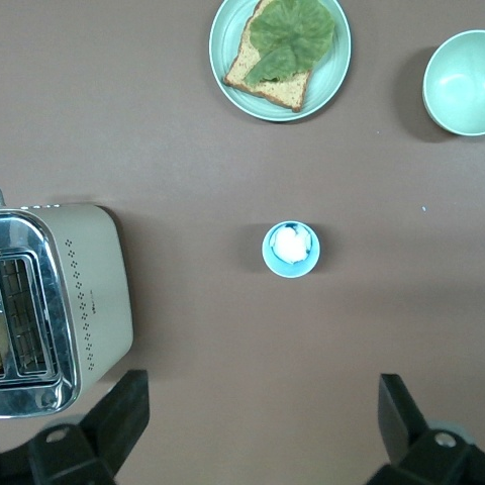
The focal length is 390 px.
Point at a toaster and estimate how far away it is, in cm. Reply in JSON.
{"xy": [49, 262], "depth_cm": 44.7}
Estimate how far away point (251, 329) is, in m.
0.632
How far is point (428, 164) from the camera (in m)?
0.588
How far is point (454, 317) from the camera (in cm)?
61.9
